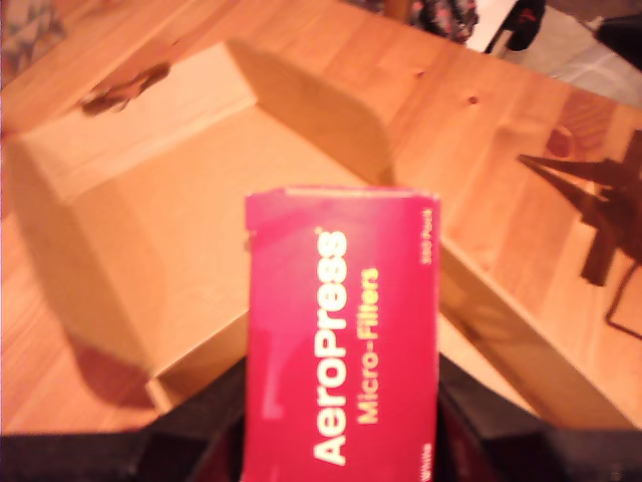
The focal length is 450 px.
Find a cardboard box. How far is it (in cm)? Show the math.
Position in the image: (342, 409)
Edge pixels: (249, 334), (435, 336)
Apparent size = √((435 - 249)² + (336 - 334)²) = 186 px
Physical size ≈ 3.7 cm
Distance = focal length · physical size / apparent size = 450 · 3.7 / 186 = 9.0 cm
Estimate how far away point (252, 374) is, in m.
0.09
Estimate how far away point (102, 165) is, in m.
0.39
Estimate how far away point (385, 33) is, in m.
0.50
